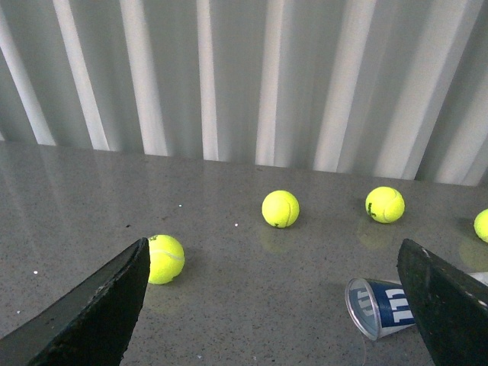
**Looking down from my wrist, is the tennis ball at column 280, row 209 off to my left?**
no

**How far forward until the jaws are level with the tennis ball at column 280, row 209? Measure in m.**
around 0.36 m

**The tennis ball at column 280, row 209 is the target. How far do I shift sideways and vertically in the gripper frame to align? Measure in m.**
0.05 m right, then 0.23 m down

